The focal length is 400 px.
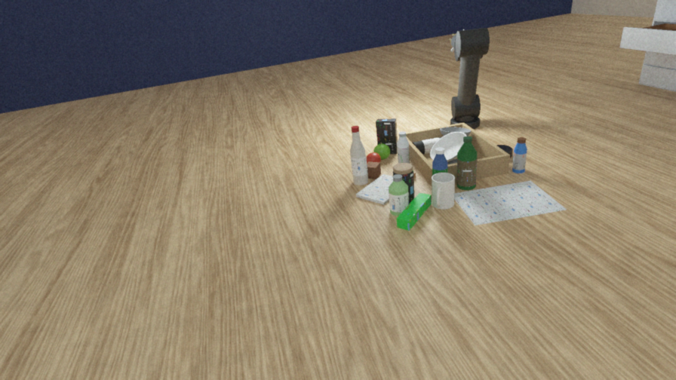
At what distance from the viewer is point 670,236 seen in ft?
3.541

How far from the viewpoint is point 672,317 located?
2.797 feet

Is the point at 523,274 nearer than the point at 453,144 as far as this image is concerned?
Yes

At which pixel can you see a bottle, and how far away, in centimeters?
(466, 165), 138.4 centimeters

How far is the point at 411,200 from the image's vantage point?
4.539 ft

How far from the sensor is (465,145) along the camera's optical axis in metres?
1.372

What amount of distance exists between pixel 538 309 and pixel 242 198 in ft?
3.626

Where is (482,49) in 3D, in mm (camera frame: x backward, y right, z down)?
(-1681, 611, -595)

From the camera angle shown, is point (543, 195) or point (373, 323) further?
point (543, 195)

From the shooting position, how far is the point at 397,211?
1.327 meters

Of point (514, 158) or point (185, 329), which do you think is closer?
point (185, 329)

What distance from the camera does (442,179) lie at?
1.363 metres

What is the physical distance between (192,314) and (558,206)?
113.9 cm

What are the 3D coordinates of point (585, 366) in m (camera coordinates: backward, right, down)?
(-0.778, 0.485, 0.345)

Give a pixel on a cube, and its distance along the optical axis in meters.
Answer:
(373, 170), 1.577 meters

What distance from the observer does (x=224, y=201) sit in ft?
5.201

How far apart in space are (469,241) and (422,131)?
0.751m

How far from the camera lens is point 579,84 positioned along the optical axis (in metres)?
2.358

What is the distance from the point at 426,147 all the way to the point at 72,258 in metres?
1.396
